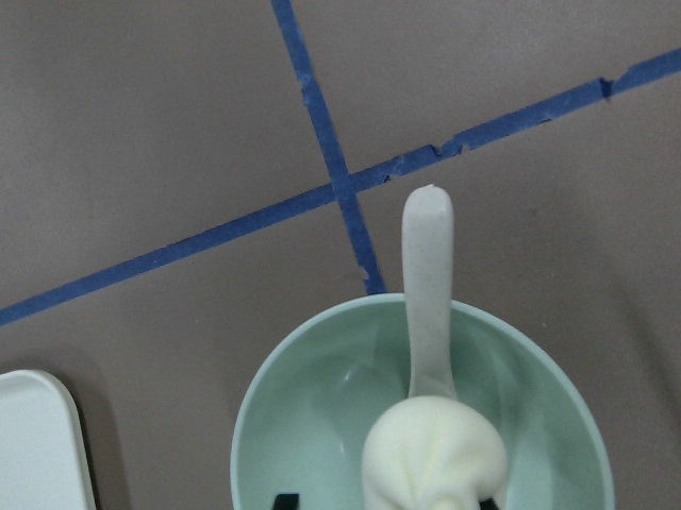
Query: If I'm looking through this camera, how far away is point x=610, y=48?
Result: Estimated at 21.8 centimetres.
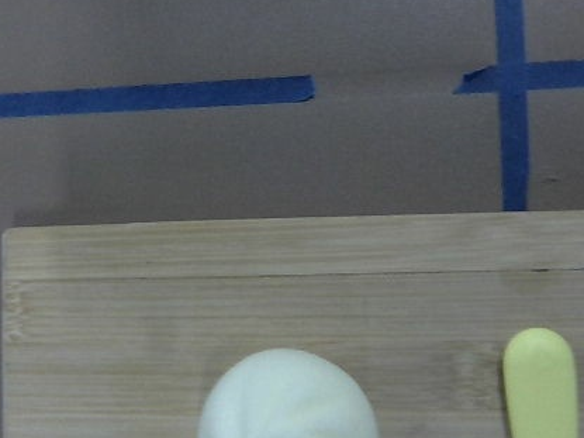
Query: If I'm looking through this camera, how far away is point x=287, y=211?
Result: Estimated at 24.3 centimetres.
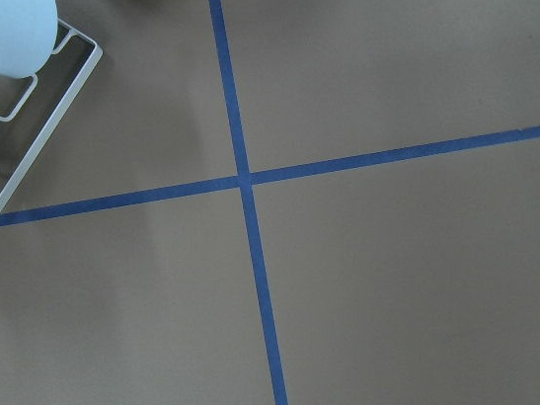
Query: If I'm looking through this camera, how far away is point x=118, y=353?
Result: Estimated at 37.1 centimetres.
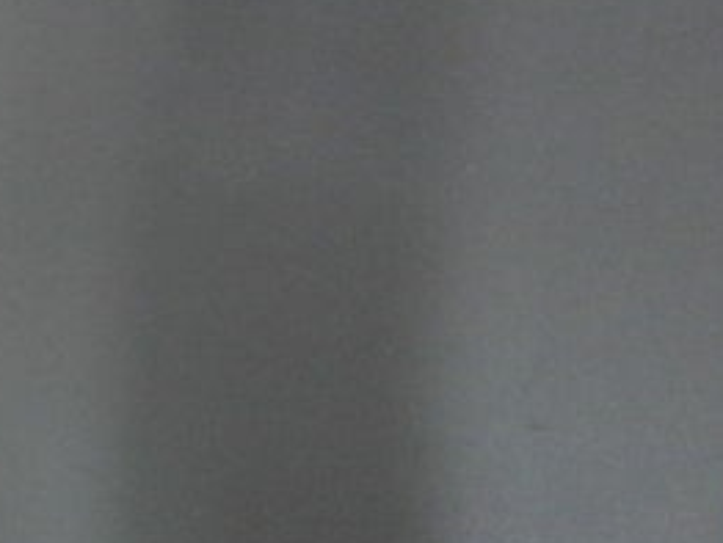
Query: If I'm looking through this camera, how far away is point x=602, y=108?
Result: Estimated at 34.7 centimetres.
